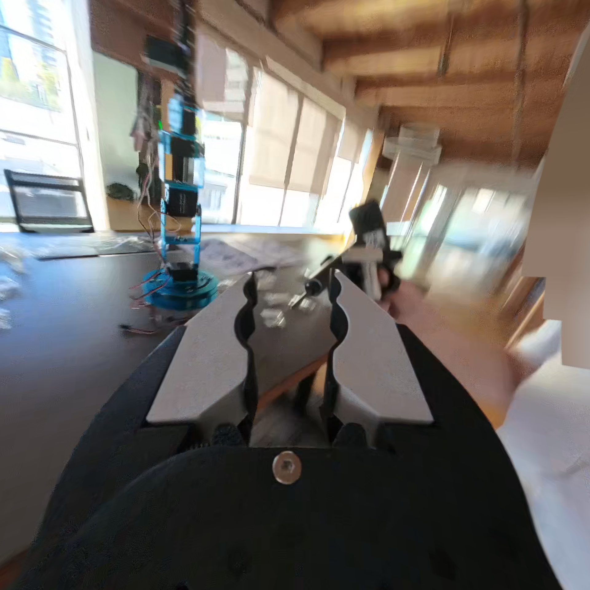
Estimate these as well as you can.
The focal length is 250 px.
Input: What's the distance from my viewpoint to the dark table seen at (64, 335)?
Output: Maybe 367 millimetres.
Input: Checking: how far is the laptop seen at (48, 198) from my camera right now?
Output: Approximately 1944 millimetres.
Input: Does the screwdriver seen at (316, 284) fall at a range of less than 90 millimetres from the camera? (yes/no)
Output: No
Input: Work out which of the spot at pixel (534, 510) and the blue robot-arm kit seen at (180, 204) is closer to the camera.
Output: The spot at pixel (534, 510) is closest.
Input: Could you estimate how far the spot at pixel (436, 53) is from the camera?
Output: Approximately 3195 millimetres.
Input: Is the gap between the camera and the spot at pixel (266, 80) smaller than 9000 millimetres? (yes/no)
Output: Yes
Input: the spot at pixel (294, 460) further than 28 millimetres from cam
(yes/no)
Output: Yes
